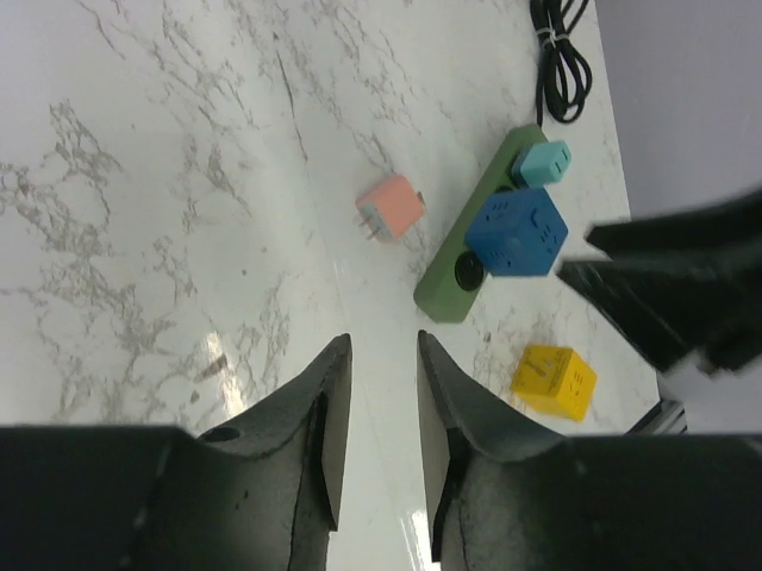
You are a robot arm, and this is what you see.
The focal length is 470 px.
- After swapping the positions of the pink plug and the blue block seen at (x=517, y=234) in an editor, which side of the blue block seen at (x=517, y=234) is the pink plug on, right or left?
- Right
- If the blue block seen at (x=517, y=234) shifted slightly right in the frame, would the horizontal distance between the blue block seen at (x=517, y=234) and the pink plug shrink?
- No
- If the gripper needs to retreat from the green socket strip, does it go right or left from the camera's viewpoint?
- Left
